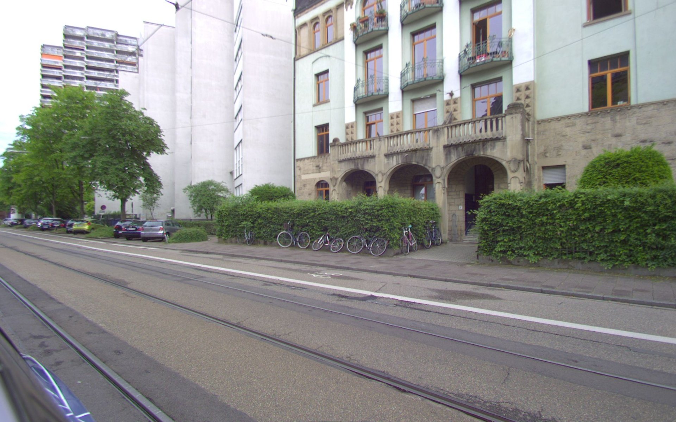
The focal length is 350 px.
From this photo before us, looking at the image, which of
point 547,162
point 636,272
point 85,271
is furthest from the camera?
point 547,162

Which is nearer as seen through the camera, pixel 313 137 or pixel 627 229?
pixel 627 229

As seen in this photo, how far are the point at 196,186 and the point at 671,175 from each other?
30879 mm

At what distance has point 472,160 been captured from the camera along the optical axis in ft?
52.5

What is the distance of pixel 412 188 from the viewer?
1823 centimetres

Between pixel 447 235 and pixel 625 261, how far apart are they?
731cm

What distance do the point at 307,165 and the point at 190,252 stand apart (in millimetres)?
10044

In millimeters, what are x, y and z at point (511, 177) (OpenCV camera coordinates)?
(6894, -1215, 13528)

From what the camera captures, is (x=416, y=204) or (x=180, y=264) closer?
(x=180, y=264)

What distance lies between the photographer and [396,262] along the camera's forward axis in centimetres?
1104

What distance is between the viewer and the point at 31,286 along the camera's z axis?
25.2 ft

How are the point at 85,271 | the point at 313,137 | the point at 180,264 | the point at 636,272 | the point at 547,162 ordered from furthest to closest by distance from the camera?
the point at 313,137
the point at 547,162
the point at 180,264
the point at 85,271
the point at 636,272

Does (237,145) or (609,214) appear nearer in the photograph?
(609,214)

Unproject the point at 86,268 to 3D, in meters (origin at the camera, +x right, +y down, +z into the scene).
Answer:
(-7.41, 1.71, 10.55)

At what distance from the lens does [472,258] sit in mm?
11387

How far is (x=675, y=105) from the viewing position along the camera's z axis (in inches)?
473

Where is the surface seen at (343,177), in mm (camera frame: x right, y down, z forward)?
(595, -1713, 19310)

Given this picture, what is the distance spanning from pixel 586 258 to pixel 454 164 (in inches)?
284

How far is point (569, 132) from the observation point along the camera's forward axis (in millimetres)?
13995

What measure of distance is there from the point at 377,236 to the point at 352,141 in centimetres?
917

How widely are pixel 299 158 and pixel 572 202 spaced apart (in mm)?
17796

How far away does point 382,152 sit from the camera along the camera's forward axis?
1736 centimetres

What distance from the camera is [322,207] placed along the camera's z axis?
578 inches
